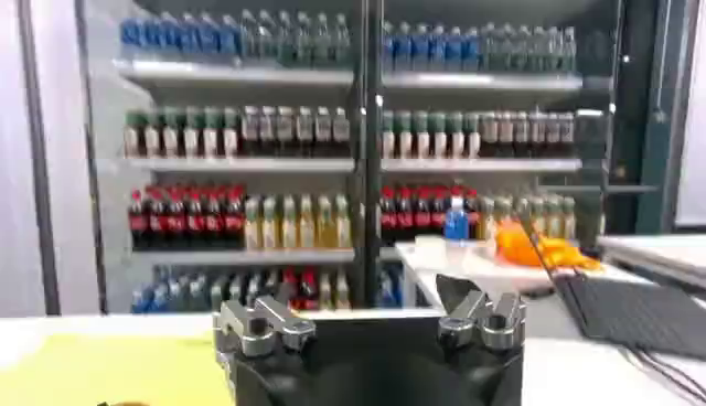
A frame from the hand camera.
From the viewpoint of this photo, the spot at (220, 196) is 1425 millimetres away.
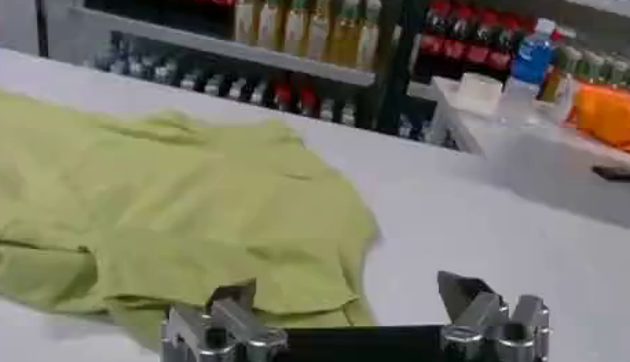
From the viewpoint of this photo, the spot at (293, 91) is 1448 millimetres away.
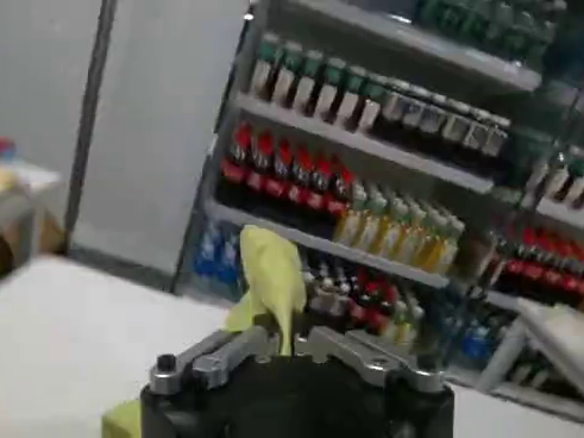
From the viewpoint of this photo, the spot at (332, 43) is 1500 millimetres away.
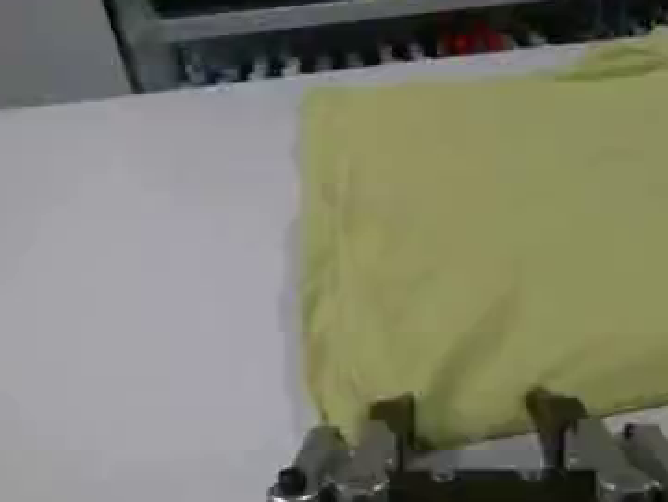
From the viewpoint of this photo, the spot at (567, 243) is 318 millimetres away.
